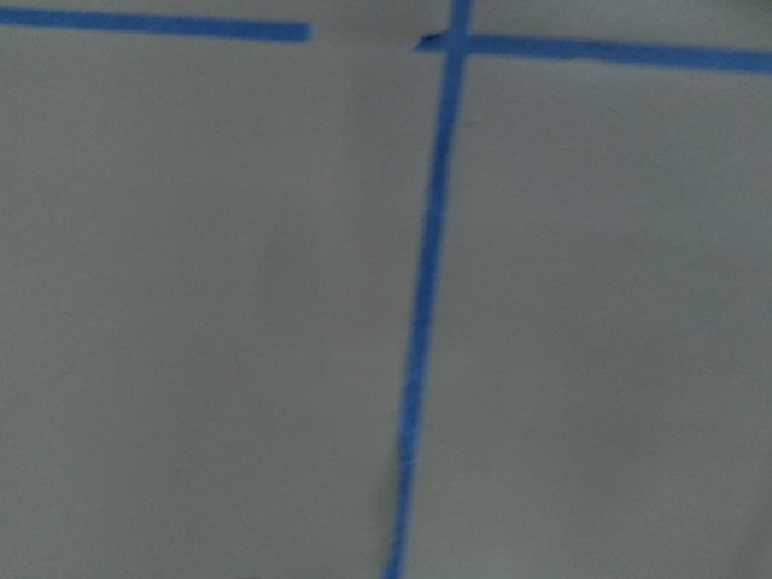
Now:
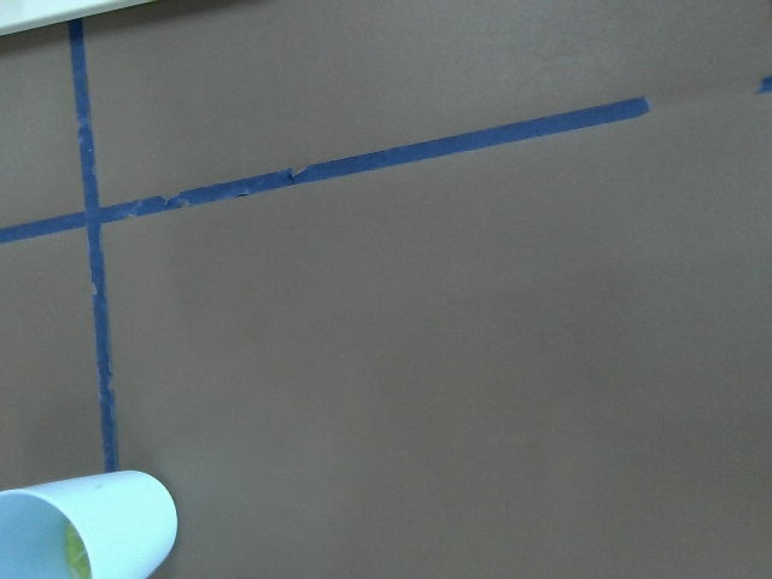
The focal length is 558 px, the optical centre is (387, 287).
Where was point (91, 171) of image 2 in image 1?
out of view
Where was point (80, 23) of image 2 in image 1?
out of view
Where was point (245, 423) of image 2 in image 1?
out of view
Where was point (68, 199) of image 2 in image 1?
out of view
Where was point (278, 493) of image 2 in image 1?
out of view
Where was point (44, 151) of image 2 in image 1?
out of view
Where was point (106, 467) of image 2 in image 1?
out of view
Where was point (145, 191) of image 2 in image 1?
out of view
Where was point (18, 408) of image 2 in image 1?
out of view
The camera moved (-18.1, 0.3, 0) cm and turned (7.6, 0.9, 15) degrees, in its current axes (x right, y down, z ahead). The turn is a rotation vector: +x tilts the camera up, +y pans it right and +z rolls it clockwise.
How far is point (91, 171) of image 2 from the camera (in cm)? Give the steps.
Match in image 1: out of view, so can't triangulate
Estimated depth ≈ 34.4 cm
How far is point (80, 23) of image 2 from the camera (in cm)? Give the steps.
Match in image 1: out of view, so can't triangulate
Estimated depth ≈ 35.5 cm
